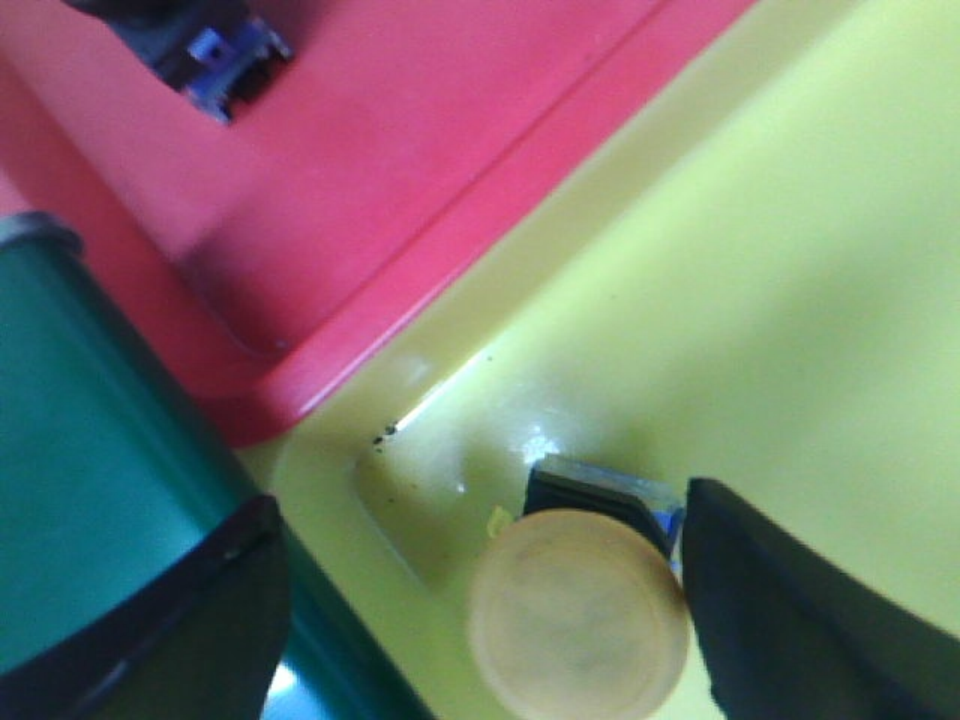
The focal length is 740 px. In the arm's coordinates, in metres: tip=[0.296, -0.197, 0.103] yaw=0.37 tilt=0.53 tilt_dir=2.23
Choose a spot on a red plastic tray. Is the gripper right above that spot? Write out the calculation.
Red plastic tray: pixel (435, 165)
Where the gripper would land: (495, 544)
Offset right in the picture ≈ -0.026 m
Offset up in the picture ≈ 0.095 m
Picture right, in the arm's axes = (cos(yaw), sin(yaw)) = (cos(0.37), sin(0.37)) = (0.932, 0.362)
Picture up, in the arm's axes = (-sin(yaw), cos(yaw)) = (-0.362, 0.932)
Move = offset right × picture right + offset up × picture up = -0.026 × (0.932, 0.362) + 0.095 × (-0.362, 0.932) = (-0.059, 0.079) m
New position = tip + move = (0.296, -0.197) + (-0.059, 0.079) = (0.237, -0.118) m
Length of the move = √((-0.059)² + 0.079²) = 0.099 m
Lined up (within 0.02 m)? 0.099 ≥ 0.02, so no
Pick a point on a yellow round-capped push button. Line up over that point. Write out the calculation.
Yellow round-capped push button: pixel (579, 612)
Where the gripper would land: (495, 544)
Offset right in the picture ≈ 0.013 m
Offset up in the picture ≈ -0.009 m
Picture right, in the arm's axes = (cos(yaw), sin(yaw)) = (cos(0.37), sin(0.37)) = (0.932, 0.362)
Picture up, in the arm's axes = (-sin(yaw), cos(yaw)) = (-0.362, 0.932)
Move = offset right × picture right + offset up × picture up = 0.013 × (0.932, 0.362) + (-0.009) × (-0.362, 0.932) = (0.015, -0.004) m
New position = tip + move = (0.296, -0.197) + (0.015, -0.004) = (0.311, -0.201) m
Length of the move = √(0.015² + (-0.004)²) = 0.016 m
Lined up before the move (within 0.02 m)? 0.016 < 0.02, so yes
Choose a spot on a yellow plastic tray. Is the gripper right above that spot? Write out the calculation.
Yellow plastic tray: pixel (795, 285)
Where the gripper would land: (495, 544)
Offset right in the picture ≈ 0.067 m
Offset up in the picture ≈ 0.056 m
Picture right, in the arm's axes = (cos(yaw), sin(yaw)) = (cos(0.37), sin(0.37)) = (0.932, 0.362)
Picture up, in the arm's axes = (-sin(yaw), cos(yaw)) = (-0.362, 0.932)
Move = offset right × picture right + offset up × picture up = 0.067 × (0.932, 0.362) + 0.056 × (-0.362, 0.932) = (0.042, 0.076) m
New position = tip + move = (0.296, -0.197) + (0.042, 0.076) = (0.338, -0.121) m
Length of the move = √(0.042² + 0.076²) = 0.087 m
Lined up (within 0.02 m)? 0.087 ≥ 0.02, so no
